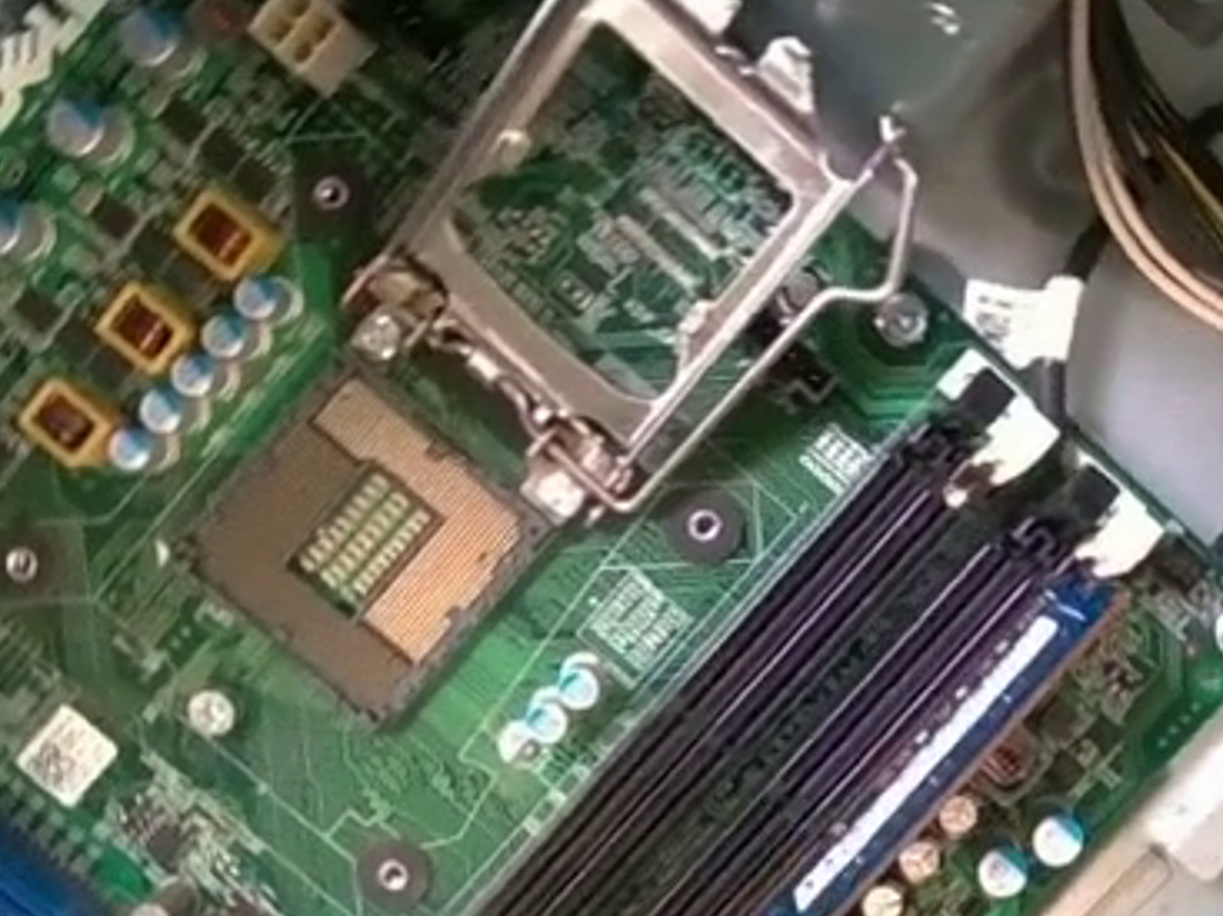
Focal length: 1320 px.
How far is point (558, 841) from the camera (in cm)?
20.4
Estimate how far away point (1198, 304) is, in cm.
20.4
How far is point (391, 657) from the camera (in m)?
0.20
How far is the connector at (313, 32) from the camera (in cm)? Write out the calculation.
Real size ≈ 1.1 cm
Opposite edges: (281, 64), (338, 8)
Size in pixels = √((338 − 281)² + (64 − 8)²) = 80 px
Distance = focal length × real size / size in pixels = 1320 × 1.1 / 80 = 18.2 cm
